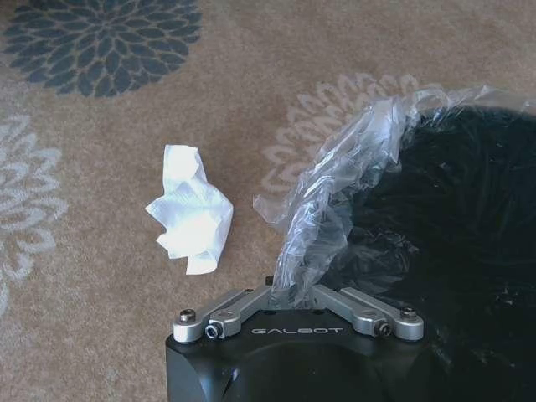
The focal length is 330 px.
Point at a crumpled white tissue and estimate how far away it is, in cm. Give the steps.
Location: (190, 209)
Edge pixels: (155, 199), (230, 223)
Span in the image = √((230 − 155)² + (223 − 199)²) = 79 px
Physical span ≈ 11.2 cm
Depth = focal length × physical span / span in the image = 330 × 11.2 / 79 = 46.8 cm
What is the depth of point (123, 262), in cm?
46.4
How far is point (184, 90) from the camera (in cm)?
59.8
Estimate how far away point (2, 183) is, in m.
0.504
